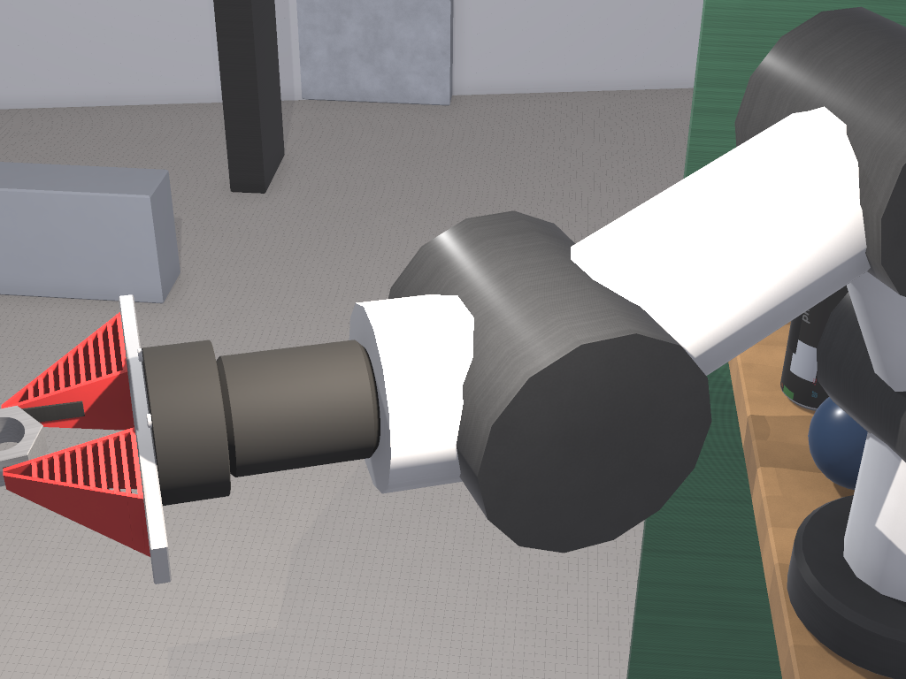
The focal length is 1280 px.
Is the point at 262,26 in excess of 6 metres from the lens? no
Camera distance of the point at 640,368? 0.47 metres
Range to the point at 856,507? 0.70 metres
